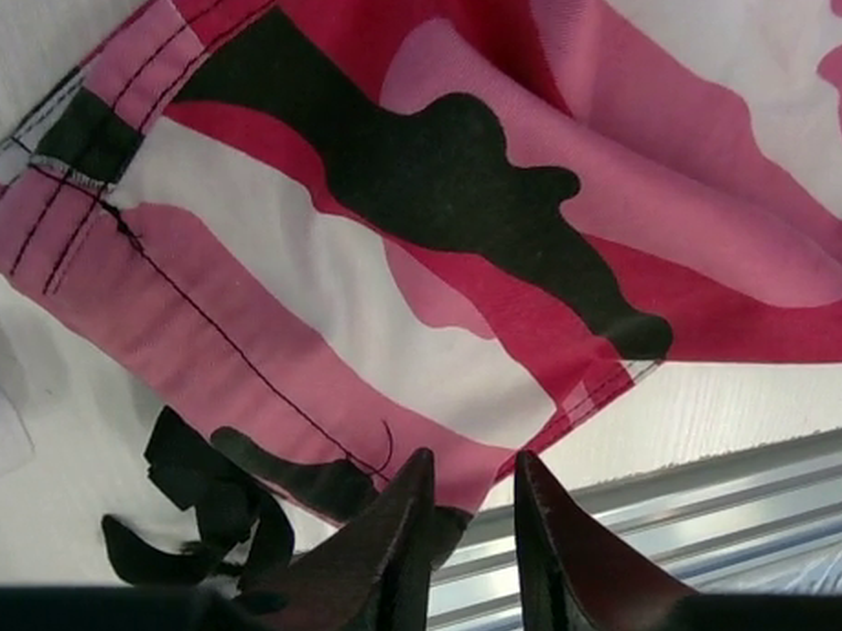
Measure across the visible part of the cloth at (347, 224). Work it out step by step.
Real span ≈ 19.0 cm
Endpoints: (71, 328), (724, 84)
Span in the image = √((724 − 71)² + (328 − 84)²) = 697 px
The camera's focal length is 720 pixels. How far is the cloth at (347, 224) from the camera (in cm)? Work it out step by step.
Depth = focal length × real span / span in the image = 720 × 19.0 / 697 = 19.6 cm
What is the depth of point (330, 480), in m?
0.222
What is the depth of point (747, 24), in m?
0.203
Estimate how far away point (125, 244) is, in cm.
16.7
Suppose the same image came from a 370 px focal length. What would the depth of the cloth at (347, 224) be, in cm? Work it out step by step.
Depth = focal length × real span / span in the image = 370 × 19.0 / 697 = 10.1 cm
